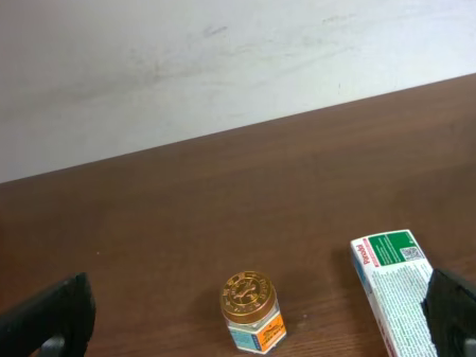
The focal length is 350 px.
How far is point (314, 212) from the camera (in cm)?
38.4
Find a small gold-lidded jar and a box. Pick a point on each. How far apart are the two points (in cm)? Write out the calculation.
Small gold-lidded jar: pixel (251, 310), depth ≈ 23.3 cm
Box: pixel (390, 261), depth ≈ 26.7 cm
Gap in the image plane ≈ 11.0 cm
Depth gap = 26.7 − 23.3 = 3.4 cm
Total distance = √(gap in the image plane² + depth gap²) = √(11.0² + 3.4²) = 11.5 cm
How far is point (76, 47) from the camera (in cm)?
55.8
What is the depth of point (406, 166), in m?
0.418
